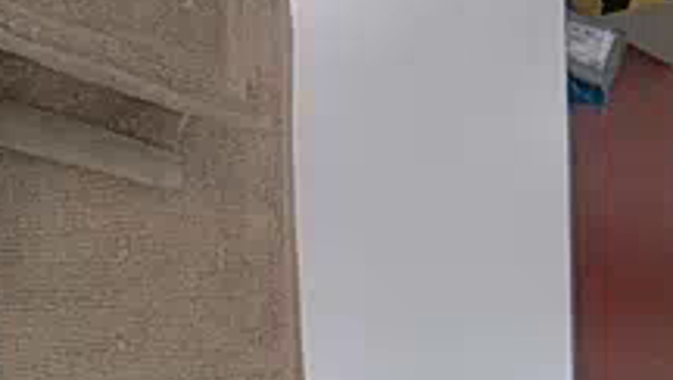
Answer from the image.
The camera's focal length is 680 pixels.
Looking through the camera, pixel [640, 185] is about 253.6 centimetres away.
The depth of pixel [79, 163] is 24.3 centimetres.
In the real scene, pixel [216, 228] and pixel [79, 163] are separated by 7.1 centimetres, point to point.
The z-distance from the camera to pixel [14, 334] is 22.6 centimetres.
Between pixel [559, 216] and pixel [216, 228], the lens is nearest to pixel [216, 228].
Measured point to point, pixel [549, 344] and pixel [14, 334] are 36.3 centimetres apart.
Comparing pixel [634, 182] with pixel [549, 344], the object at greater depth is pixel [634, 182].
